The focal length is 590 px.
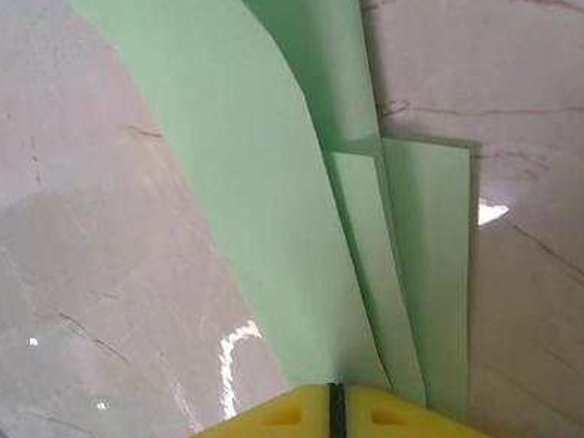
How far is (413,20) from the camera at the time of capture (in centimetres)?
6.6

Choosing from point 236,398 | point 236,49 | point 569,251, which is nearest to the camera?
point 569,251

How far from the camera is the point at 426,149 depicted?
0.070 metres

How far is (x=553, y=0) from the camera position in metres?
0.055

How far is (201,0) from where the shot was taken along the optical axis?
0.088 m

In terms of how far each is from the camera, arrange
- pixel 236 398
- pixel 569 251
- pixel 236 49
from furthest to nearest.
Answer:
1. pixel 236 398
2. pixel 236 49
3. pixel 569 251

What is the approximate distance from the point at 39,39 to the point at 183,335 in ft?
0.232

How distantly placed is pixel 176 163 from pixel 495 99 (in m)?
0.062

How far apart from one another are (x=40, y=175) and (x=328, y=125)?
3.83 inches

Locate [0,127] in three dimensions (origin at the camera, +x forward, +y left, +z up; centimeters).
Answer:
(15.7, 7.6, 2.4)

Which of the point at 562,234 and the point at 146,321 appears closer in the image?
the point at 562,234

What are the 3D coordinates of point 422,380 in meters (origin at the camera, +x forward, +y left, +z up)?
(0.082, -0.018, -0.023)

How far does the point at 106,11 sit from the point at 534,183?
0.270 feet

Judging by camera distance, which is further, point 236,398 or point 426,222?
point 236,398

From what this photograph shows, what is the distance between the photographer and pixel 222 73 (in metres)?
0.090

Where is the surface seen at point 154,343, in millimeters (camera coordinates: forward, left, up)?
(135, 31, -28)

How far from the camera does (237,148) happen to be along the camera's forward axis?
9.3 cm

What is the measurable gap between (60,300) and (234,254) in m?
0.084

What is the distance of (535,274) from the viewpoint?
0.066 metres

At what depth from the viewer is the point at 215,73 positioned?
9.1 centimetres

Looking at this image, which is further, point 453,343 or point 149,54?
point 149,54

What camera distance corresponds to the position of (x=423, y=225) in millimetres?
74
